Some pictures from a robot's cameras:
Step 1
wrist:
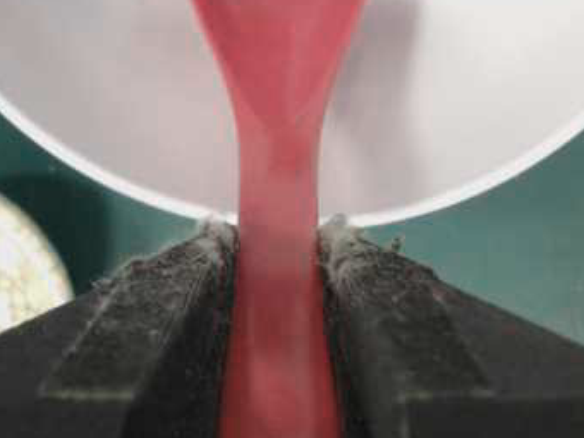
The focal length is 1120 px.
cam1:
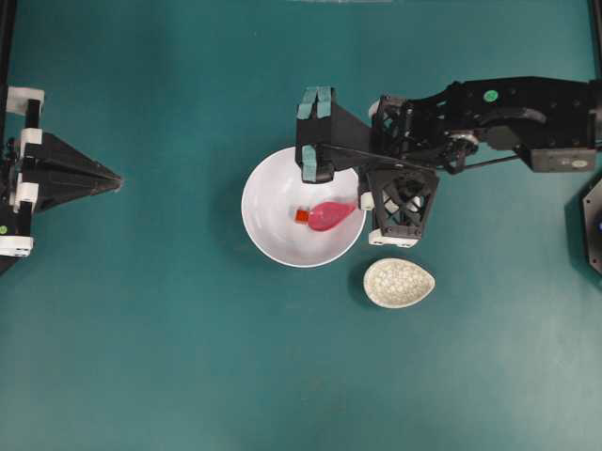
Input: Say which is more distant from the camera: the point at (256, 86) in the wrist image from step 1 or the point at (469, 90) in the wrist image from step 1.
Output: the point at (469, 90) in the wrist image from step 1
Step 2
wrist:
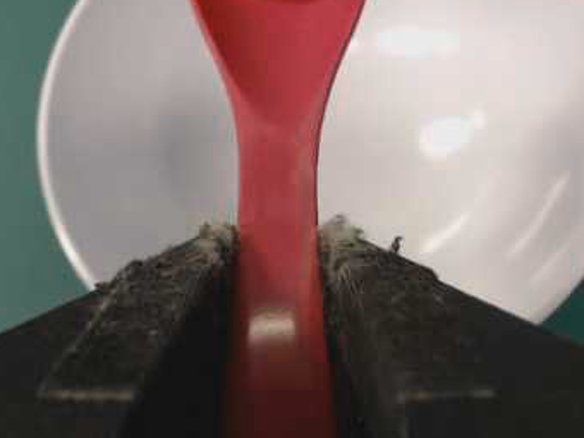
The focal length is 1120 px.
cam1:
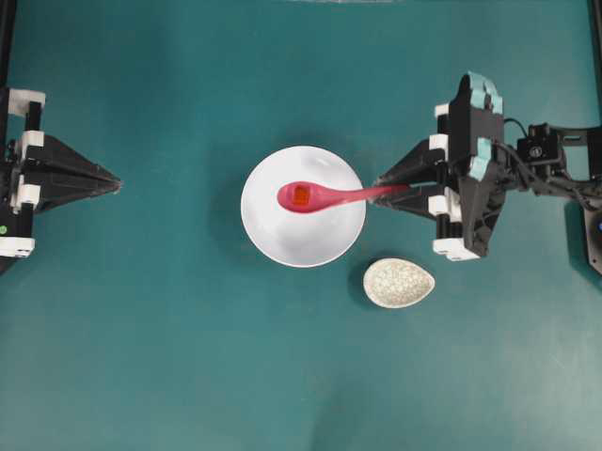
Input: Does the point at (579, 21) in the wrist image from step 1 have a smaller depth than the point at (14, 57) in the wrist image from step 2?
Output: yes
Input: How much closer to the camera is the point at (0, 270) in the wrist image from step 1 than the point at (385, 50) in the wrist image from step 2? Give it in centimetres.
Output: 8.3 cm
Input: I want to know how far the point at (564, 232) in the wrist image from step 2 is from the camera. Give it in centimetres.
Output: around 28.5 cm
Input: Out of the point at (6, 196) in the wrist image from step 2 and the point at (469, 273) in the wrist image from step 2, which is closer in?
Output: the point at (469, 273) in the wrist image from step 2
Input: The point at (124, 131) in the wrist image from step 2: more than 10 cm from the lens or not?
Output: yes
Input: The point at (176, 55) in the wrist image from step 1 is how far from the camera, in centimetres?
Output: around 22.9 cm
